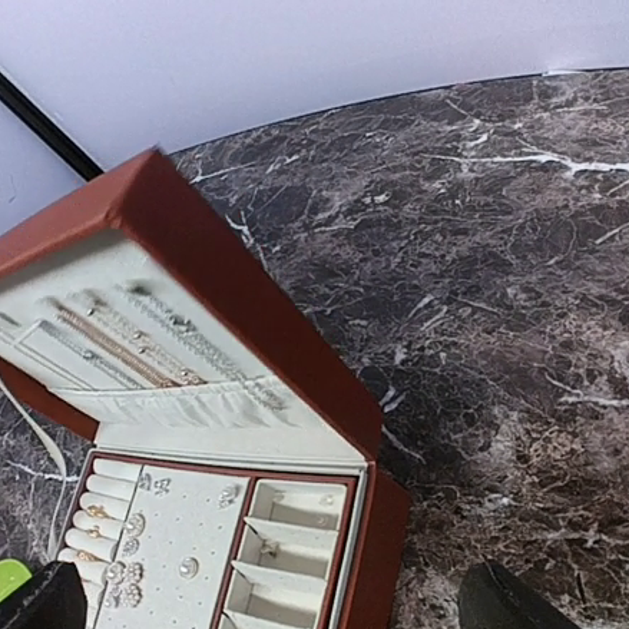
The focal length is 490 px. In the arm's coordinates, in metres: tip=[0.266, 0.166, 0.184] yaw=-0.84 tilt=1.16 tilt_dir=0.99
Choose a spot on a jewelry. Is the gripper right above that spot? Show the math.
Jewelry: pixel (138, 294)
Spot straight below the gripper: (448, 621)
Error right in the image ≈ -0.059 m
Error up in the image ≈ 0.111 m
Image right, in the arm's axes = (cos(yaw), sin(yaw)) = (cos(-0.84), sin(-0.84)) = (0.667, -0.745)
Image up, in the arm's axes = (-sin(yaw), cos(yaw)) = (0.745, 0.667)
Move = error right × image right + error up × image up = -0.059 × (0.667, -0.745) + 0.111 × (0.745, 0.667) = (0.043, 0.118) m
Target = tip + move = (0.266, 0.166) + (0.043, 0.118) = (0.309, 0.284) m
Length of the move = √(0.043² + 0.118²) = 0.126 m
Lined up (within 0.02 m)? 0.126 ≥ 0.02, so no
